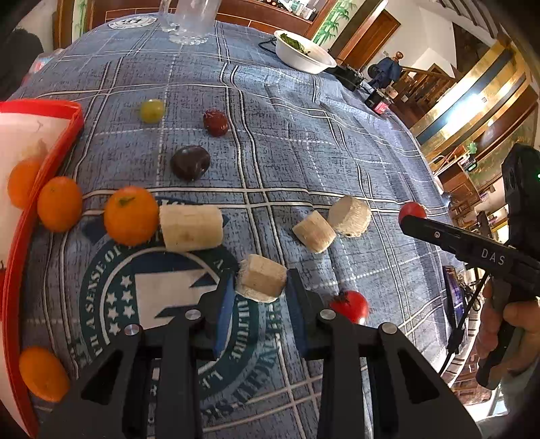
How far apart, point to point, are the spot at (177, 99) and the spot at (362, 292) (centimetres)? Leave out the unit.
26.6
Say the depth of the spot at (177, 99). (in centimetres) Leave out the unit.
17.9
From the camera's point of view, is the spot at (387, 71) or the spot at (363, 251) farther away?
spot at (387, 71)
